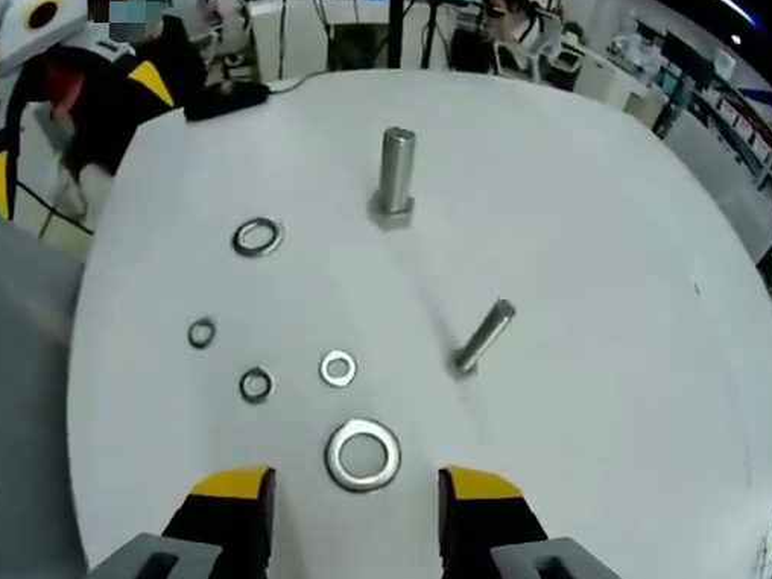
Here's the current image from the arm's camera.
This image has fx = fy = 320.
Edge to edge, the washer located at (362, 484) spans 35 mm.
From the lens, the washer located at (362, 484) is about 139 mm away.
